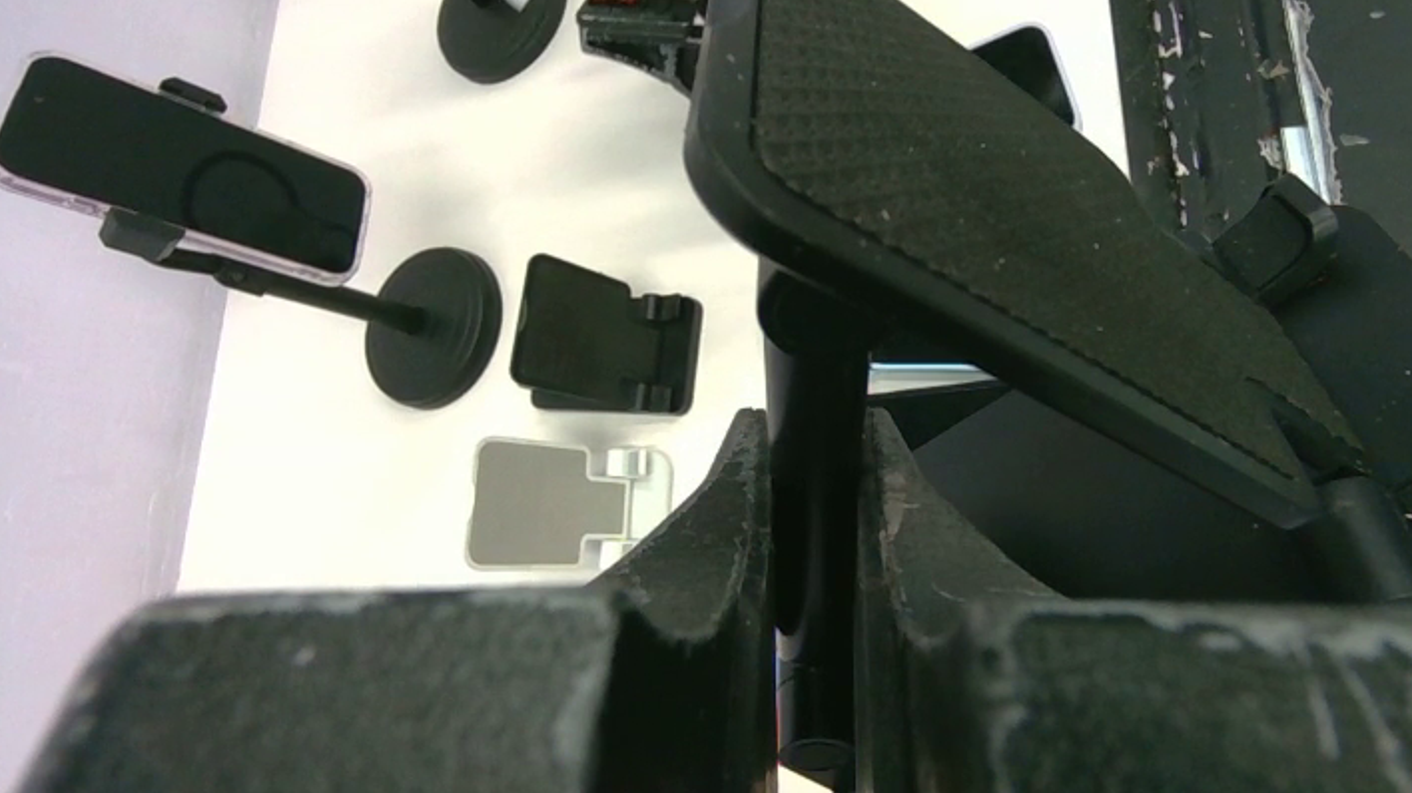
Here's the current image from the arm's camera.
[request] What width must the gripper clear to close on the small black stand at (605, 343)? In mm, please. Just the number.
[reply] 71
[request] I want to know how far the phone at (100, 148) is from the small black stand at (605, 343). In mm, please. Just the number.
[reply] 241
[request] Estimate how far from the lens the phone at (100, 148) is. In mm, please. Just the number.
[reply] 387
